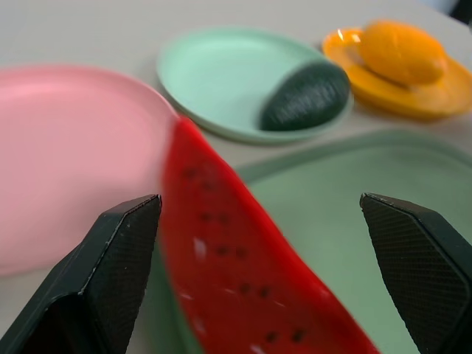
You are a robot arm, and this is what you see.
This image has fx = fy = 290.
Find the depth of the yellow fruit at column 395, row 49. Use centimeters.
About 32.6 cm.
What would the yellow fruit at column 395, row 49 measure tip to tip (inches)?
Approximately 3.9 in.
